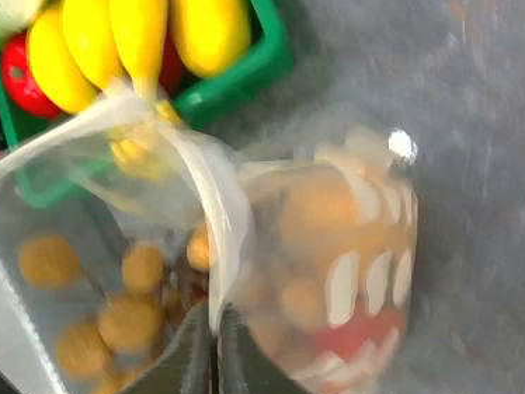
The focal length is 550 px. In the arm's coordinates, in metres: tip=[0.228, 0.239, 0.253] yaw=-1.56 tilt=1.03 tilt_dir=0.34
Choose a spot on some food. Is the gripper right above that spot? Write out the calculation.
Food: at (212, 24)
Spot straight below the gripper: (395, 304)
Gap right in the picture ≈ -0.092 m
Gap up in the picture ≈ 0.179 m
Picture right, in the arm's axes = (cos(yaw), sin(yaw)) = (cos(-1.56), sin(-1.56)) = (0.011, -1.000)
Picture up, in the arm's axes = (-sin(yaw), cos(yaw)) = (1.000, 0.011)
Move = gap right × picture right + gap up × picture up = -0.092 × (0.011, -1.000) + 0.179 × (1.000, 0.011) = (0.178, 0.094) m
Goal = tip + move = (0.228, 0.239) + (0.178, 0.094) = (0.406, 0.333) m
Length of the move = √(0.178² + 0.094²) = 0.201 m
Lined up (within 0.02 m)? 0.201 ≥ 0.02, so no
